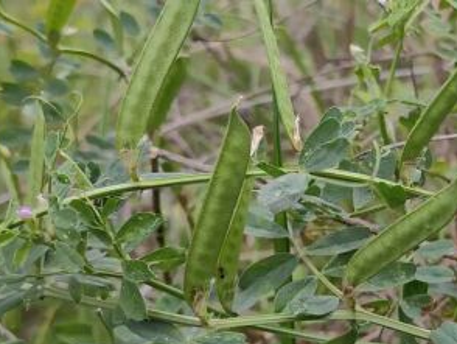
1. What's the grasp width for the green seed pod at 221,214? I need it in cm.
1.2 cm
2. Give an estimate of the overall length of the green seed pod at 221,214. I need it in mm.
48 mm
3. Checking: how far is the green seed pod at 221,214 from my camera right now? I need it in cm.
48.1 cm
